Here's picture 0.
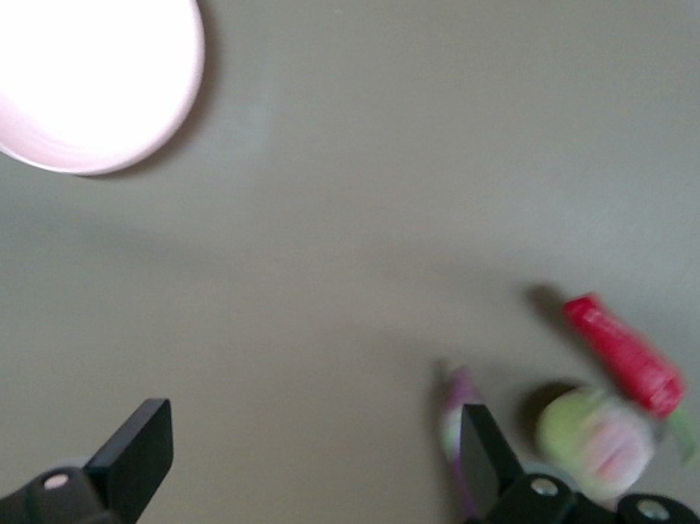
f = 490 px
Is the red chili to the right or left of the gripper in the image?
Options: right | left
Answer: right
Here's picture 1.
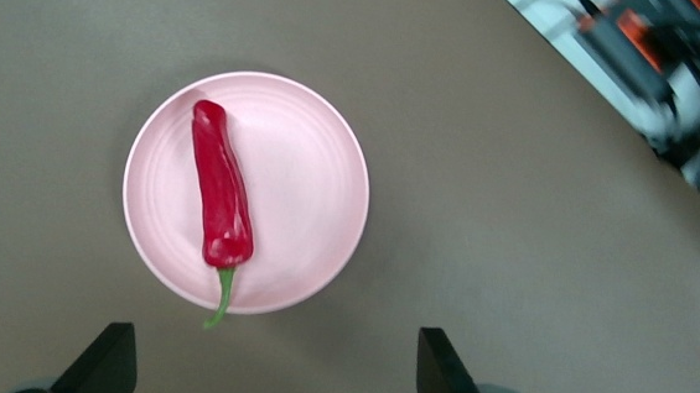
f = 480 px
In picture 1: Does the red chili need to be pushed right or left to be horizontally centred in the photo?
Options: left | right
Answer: right
